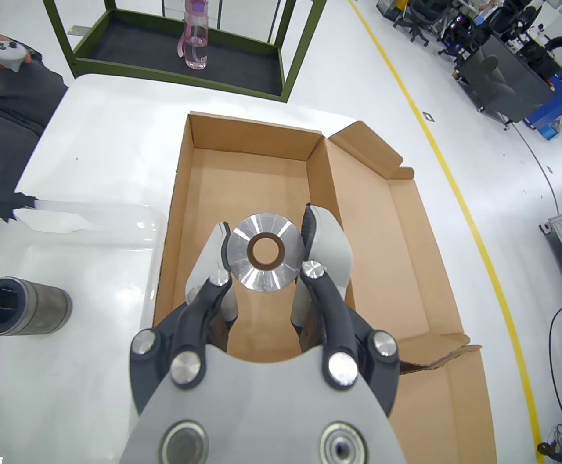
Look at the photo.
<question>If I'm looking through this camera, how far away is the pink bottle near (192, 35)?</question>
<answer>The depth is 62.9 cm.</answer>
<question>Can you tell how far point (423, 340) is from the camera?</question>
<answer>Looks like 28.5 cm.</answer>
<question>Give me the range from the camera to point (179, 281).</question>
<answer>The depth is 26.9 cm.</answer>
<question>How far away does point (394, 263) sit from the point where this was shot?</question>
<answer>It's about 33.7 cm away.</answer>
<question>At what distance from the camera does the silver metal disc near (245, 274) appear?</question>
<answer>Around 11.0 cm.</answer>
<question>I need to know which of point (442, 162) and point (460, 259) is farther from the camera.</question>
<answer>Point (442, 162).</answer>
